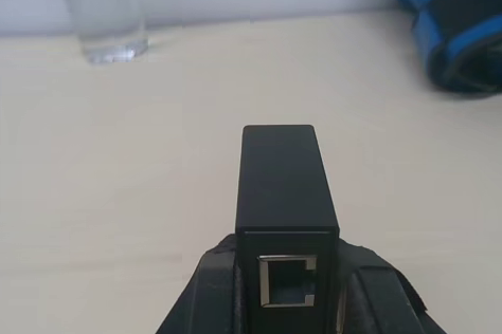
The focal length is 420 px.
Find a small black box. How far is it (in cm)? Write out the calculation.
Pixel: (286, 219)
Opposite edges: (237, 262), (335, 262)
Size in pixels = 335 - 237 = 98 px
Physical size ~ 1.9 cm
Depth = focal length * physical size / size in pixels = 420 * 1.9 / 98 = 8.1 cm
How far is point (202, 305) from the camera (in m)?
0.069
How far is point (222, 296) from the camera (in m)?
0.071
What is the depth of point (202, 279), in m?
0.076
